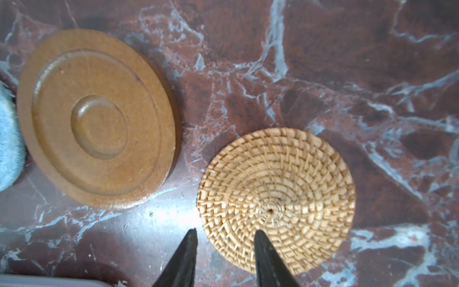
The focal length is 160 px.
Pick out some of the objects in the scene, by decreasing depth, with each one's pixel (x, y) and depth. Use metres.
- round brown wooden plate: [95, 116]; 0.110 m
- round woven rattan trivet: [290, 185]; 0.105 m

